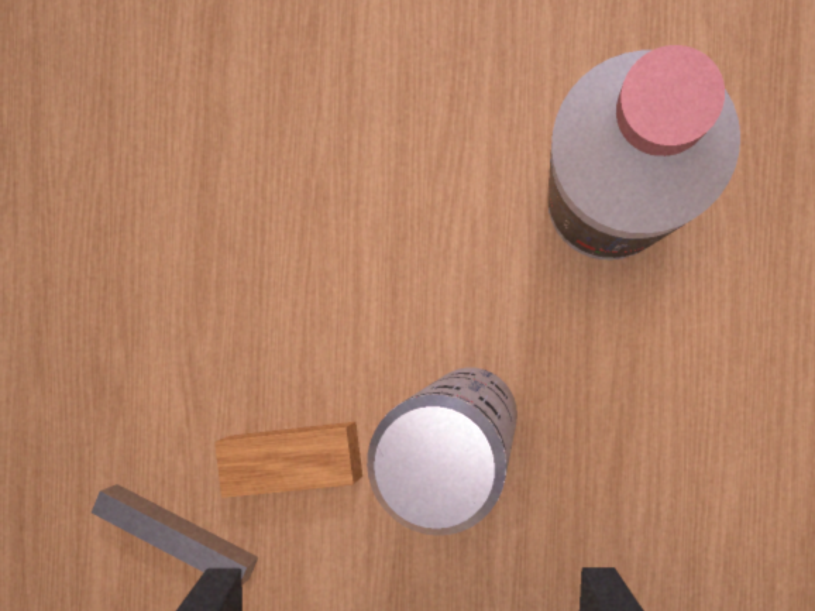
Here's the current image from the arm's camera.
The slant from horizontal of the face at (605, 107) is 57 degrees.
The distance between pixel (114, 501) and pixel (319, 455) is 13.3 centimeters.
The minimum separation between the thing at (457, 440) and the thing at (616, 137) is 8.4 centimeters.
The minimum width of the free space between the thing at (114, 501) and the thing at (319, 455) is 3.2 centimeters.
